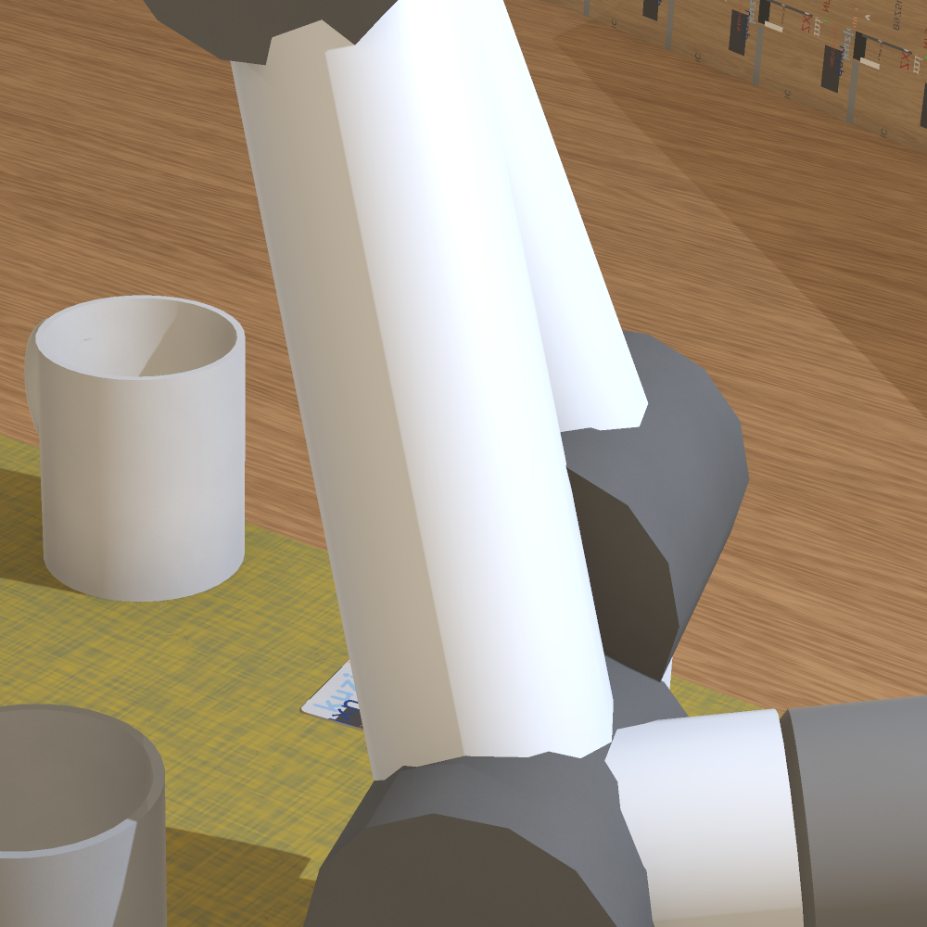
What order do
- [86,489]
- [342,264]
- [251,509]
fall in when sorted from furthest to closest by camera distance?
[251,509], [86,489], [342,264]

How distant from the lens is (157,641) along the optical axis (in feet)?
3.203

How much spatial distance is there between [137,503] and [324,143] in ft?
1.180

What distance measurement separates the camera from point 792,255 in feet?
11.008

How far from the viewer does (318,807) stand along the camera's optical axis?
0.884 m

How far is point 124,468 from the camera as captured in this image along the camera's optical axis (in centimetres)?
97.7

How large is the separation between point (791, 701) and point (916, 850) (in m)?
1.764

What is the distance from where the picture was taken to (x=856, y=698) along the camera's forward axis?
2.400 metres

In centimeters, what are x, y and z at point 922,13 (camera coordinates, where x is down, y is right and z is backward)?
(-62.2, 63.5, -365.2)

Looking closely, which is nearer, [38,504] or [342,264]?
[342,264]

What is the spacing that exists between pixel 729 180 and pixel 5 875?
299.8 centimetres

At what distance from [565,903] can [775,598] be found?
195.6 centimetres

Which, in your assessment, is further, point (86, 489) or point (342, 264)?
point (86, 489)

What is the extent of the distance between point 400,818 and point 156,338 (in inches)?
17.32

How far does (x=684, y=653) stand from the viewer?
2.460 meters

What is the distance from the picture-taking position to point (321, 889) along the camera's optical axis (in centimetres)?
64.4

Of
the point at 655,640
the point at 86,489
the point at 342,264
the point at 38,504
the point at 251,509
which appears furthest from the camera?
the point at 251,509

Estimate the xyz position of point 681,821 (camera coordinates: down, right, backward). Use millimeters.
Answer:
(88, 53, -647)

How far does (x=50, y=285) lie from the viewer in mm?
3174

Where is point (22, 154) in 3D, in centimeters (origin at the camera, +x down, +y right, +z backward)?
(-41.8, -59.7, -357.3)

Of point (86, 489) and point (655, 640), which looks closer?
point (655, 640)

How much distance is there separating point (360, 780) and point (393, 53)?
329 mm

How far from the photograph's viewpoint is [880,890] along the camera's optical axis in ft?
2.114
